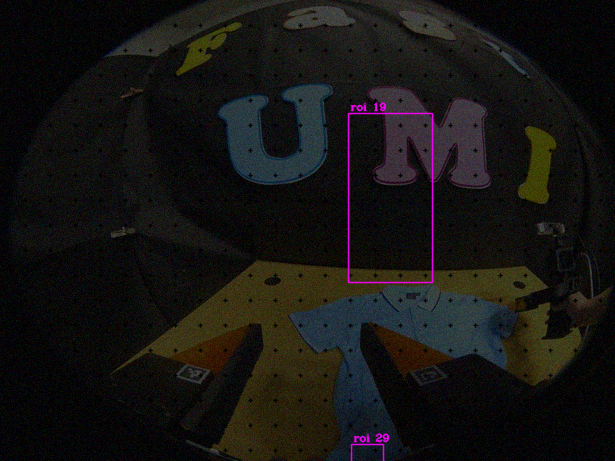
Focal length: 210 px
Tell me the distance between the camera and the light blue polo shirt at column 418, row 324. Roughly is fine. 36 cm
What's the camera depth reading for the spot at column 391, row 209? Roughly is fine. 51 cm
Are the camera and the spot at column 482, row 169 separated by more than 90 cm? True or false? false
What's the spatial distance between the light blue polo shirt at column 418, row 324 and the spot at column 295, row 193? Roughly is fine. 48 cm
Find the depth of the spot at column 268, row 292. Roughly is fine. 57 cm
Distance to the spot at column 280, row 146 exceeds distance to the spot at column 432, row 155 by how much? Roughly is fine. 9 cm
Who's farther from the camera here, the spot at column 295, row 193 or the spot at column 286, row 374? the spot at column 295, row 193
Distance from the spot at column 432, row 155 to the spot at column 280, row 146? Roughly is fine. 39 cm
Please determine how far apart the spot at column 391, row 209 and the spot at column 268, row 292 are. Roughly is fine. 43 cm
